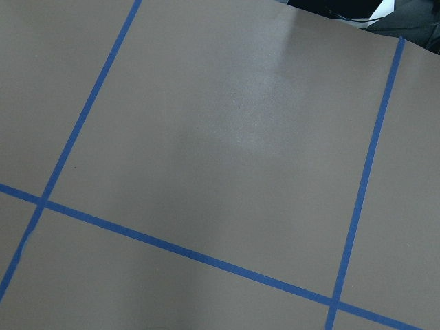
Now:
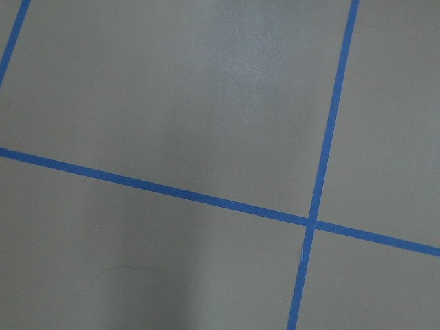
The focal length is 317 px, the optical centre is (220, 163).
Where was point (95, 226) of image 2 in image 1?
[138, 287]
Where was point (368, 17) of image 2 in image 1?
[395, 119]
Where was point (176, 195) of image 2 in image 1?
[214, 265]
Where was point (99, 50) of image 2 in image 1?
[158, 128]
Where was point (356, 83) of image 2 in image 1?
[381, 177]
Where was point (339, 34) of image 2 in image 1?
[368, 132]
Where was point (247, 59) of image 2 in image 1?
[286, 147]
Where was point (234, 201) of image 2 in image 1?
[265, 275]
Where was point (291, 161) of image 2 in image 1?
[320, 244]
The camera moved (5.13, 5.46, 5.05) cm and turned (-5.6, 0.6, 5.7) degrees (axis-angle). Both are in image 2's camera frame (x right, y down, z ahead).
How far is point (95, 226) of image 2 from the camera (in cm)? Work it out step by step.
Same point in image 1: (138, 287)
Lens distortion: small
Without the rotation = (138, 287) rotated by (5.6, -0.6, -5.7) degrees = (148, 260)
Parallax in x = 148 − 95 = 53 px
Pixels from centre = 148 − 220 = -72 px
Depth = (focal length × move right − pixels from centre × move ahead) ÷ parallax = (317 × 5.13 − (-72) × 5.05) ÷ 53 = (1626.21 − (-363.6)) ÷ 53 = 1989.81 ÷ 53 = 37.5 cm
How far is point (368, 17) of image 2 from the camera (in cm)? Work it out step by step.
Same point in image 1: (395, 119)
Lens distortion: small
Without the rotation = (395, 119) rotated by (5.6, -0.6, -5.7) degrees = (388, 70)
Parallax in y = 70 − 17 = 53 px
Pixels from centre = 70 − 163 = -93 px
Depth = (focal length × move down − pixels from centre × move ahead) ÷ parallax = (317 × 5.46 − (-93) × 5.05) ÷ 53 = (1730.82 − (-469.65)) ÷ 53 = 2200.47 ÷ 53 = 41.5 cm
